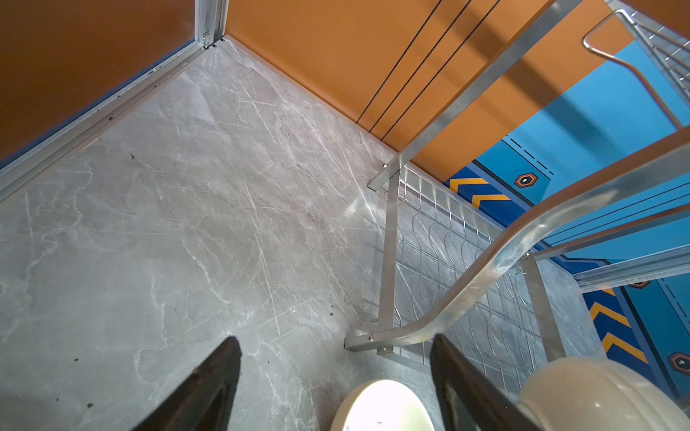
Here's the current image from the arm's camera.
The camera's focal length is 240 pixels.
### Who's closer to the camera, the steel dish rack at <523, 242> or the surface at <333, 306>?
the steel dish rack at <523, 242>

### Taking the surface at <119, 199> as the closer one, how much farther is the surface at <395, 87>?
approx. 23.8 centimetres

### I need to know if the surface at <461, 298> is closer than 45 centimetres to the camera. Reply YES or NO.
YES

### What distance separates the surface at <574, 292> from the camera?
approx. 68.9 centimetres

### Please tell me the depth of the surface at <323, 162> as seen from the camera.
approx. 42.9 centimetres

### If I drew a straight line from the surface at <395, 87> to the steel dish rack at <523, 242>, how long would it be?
approx. 41.6 centimetres

